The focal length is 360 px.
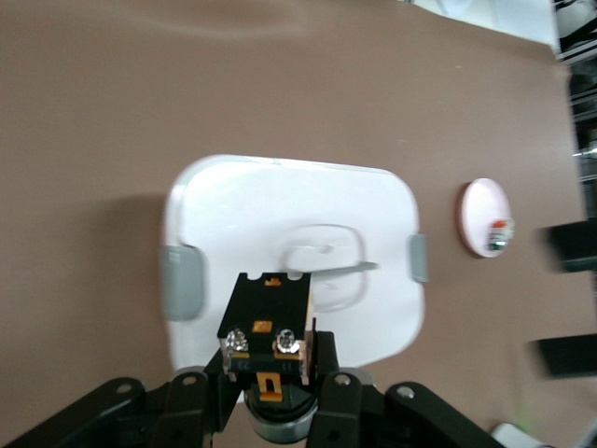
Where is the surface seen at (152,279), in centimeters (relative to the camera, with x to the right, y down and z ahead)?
(-18.3, 6.3, 44.3)

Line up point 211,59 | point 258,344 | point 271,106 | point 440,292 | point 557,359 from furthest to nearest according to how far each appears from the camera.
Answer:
point 440,292 → point 271,106 → point 211,59 → point 557,359 → point 258,344

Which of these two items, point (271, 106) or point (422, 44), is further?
point (422, 44)

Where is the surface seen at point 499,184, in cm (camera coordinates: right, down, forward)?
(49.0, -10.8, 88.9)

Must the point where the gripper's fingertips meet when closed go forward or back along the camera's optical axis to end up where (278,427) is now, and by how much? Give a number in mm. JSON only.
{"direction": "back", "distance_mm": 37}

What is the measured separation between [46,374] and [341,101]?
1.852ft

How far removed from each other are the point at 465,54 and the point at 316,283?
2.453 feet

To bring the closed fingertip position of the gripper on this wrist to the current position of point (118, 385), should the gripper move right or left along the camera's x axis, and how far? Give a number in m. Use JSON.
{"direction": "left", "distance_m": 0.048}

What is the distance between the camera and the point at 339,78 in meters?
0.626

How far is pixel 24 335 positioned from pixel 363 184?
402 mm

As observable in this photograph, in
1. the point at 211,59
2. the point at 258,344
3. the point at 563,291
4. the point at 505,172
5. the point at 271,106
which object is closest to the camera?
the point at 258,344

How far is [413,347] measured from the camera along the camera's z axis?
0.687 metres

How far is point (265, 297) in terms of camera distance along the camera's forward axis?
13.0 centimetres

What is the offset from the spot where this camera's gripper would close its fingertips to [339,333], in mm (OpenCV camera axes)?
(53, 57, 243)

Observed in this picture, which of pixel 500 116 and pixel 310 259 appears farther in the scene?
pixel 500 116

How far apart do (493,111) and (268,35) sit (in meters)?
0.633

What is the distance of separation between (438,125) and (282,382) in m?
0.767

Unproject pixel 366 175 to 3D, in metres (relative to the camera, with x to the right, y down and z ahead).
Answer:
(0.078, -0.063, 0.438)

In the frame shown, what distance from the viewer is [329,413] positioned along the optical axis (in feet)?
0.310

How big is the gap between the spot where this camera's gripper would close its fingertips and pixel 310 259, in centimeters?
22.9

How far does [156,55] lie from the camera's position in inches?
18.18

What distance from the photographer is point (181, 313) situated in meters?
0.310

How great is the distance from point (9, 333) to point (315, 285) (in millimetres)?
317

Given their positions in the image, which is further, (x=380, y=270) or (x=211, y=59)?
(x=211, y=59)

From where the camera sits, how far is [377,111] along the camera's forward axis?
674 mm

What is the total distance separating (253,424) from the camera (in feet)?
0.433

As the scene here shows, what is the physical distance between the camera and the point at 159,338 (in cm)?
44.3
